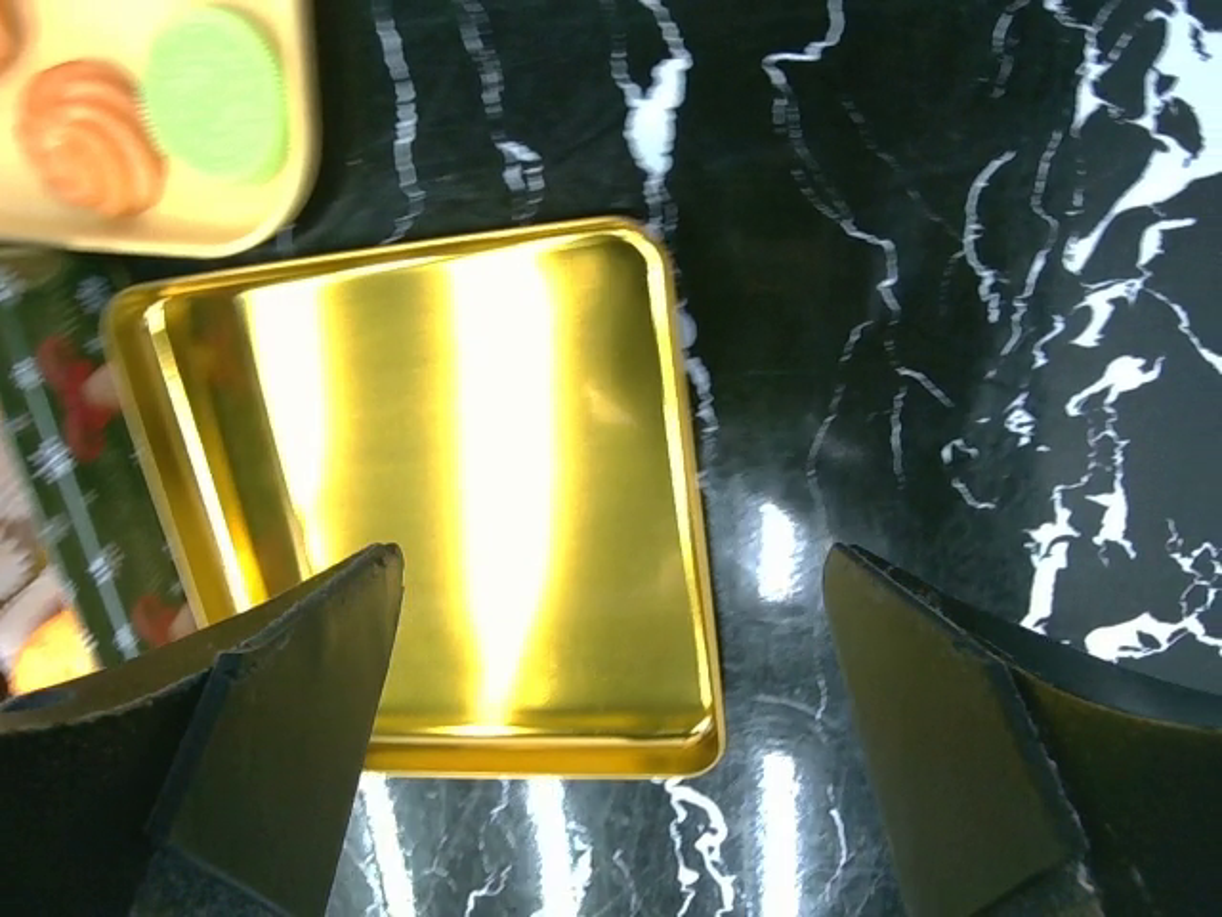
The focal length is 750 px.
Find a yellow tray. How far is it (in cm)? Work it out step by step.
Position in the image: (468, 400)
Edge pixels: (178, 559), (693, 489)
Span in the image = sqrt((693 - 178)**2 + (559 - 489)**2) = 520 px
Real span ~ 17.0 cm
Distance from the camera = focal length * real span / span in the image = 750 * 17.0 / 520 = 24.5 cm
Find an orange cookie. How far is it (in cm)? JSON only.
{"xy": [83, 138], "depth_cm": 20.3}
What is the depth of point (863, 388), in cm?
20.4
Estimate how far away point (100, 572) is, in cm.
21.7
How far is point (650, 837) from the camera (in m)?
0.271
